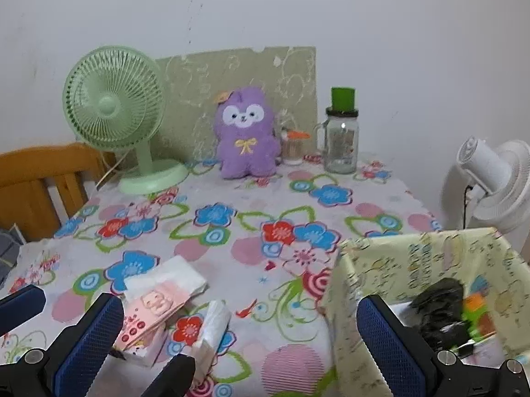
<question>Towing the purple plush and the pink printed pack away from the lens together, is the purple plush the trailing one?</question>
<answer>no</answer>
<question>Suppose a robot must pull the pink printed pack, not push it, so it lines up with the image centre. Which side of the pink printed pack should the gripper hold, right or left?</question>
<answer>right</answer>
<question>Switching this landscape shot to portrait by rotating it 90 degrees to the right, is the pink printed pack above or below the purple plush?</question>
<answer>above</answer>
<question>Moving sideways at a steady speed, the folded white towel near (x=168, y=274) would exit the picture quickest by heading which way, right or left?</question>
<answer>left</answer>
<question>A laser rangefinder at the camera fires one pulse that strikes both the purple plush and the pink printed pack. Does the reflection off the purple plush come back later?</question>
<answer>yes</answer>
